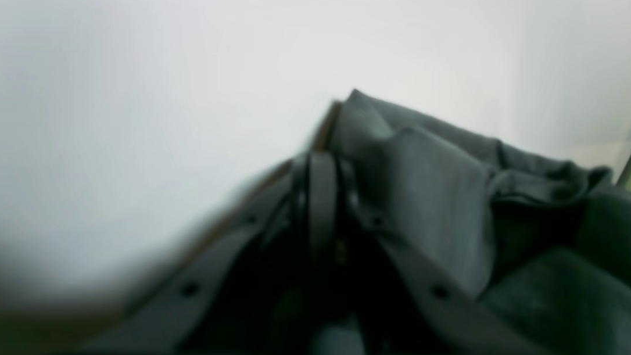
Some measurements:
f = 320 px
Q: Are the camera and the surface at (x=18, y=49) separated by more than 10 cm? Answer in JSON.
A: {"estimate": false}
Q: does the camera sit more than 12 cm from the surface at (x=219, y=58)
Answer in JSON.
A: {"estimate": false}
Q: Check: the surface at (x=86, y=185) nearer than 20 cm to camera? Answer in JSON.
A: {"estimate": true}
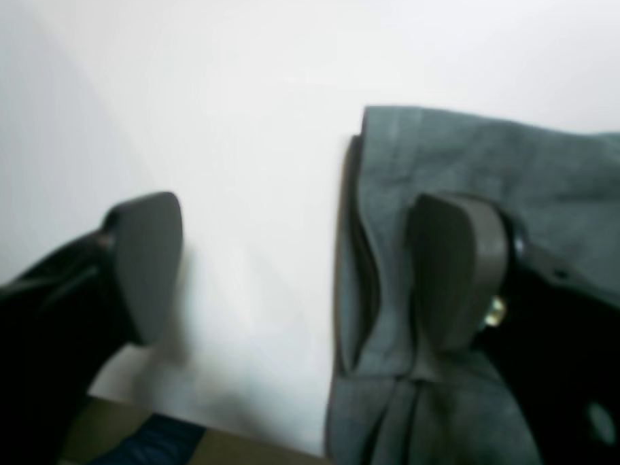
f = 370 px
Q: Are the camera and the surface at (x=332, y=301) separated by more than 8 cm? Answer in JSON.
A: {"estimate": true}
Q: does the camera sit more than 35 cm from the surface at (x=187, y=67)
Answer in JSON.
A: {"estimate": false}
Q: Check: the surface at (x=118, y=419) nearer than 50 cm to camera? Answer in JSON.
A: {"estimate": false}
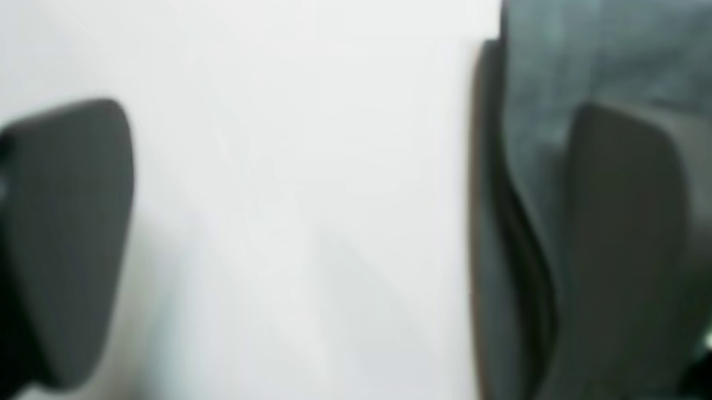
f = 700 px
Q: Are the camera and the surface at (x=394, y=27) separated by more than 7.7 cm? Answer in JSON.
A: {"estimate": true}
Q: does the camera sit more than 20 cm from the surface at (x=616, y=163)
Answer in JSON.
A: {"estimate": false}
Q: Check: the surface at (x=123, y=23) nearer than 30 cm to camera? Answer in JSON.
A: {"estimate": true}
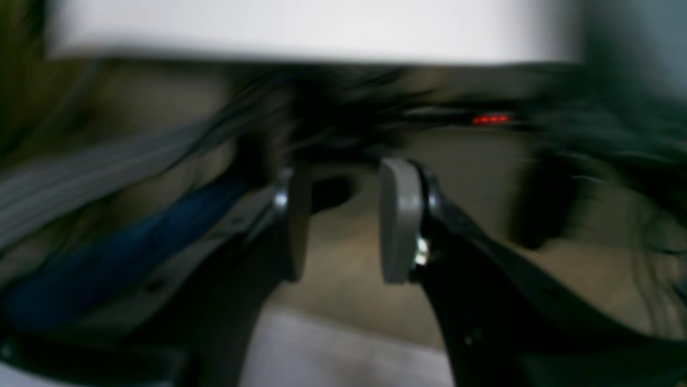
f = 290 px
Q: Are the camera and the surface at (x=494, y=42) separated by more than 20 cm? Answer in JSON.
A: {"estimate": false}
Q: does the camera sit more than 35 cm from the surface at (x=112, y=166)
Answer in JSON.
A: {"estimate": true}
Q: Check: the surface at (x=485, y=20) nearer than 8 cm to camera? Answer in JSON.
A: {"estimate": false}
